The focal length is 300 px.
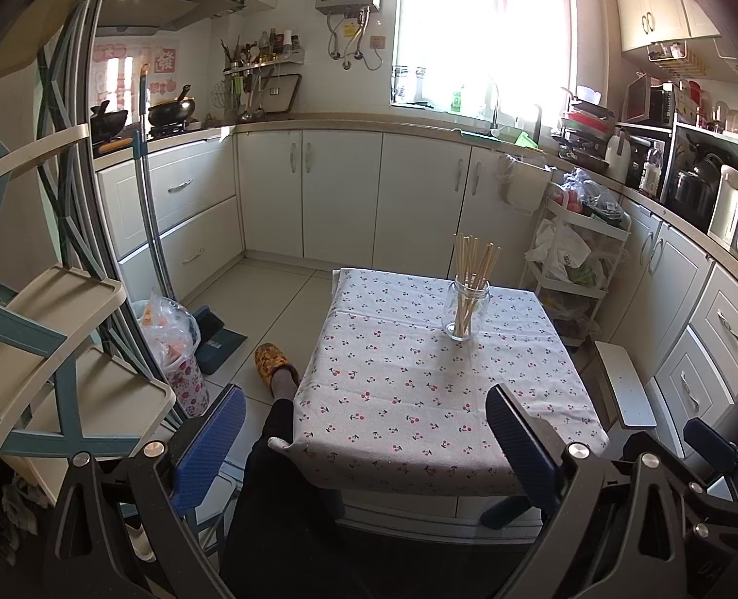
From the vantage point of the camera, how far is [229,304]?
129.8cm

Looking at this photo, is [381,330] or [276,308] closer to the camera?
[381,330]

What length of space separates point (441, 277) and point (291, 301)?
2.386 feet

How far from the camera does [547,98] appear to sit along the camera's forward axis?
4.142ft

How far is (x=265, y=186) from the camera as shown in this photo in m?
1.369

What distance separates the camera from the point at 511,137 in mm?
1293

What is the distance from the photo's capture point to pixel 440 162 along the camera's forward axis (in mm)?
1137

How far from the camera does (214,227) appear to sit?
1296 millimetres

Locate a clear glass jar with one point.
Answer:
(466,314)

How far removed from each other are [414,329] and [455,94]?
153.2cm

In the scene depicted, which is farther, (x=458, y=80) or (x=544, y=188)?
(x=458, y=80)

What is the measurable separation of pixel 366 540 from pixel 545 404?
0.534 metres

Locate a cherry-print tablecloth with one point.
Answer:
[415, 400]

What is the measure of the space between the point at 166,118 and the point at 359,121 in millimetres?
934

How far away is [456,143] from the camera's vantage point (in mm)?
1074

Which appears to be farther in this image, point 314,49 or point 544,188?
point 314,49

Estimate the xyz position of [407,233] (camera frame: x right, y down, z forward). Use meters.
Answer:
(0.179, -0.305, 1.355)

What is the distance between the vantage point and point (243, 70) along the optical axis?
1326 millimetres

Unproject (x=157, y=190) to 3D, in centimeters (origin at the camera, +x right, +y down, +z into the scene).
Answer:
(-80.9, -42.2, 88.4)
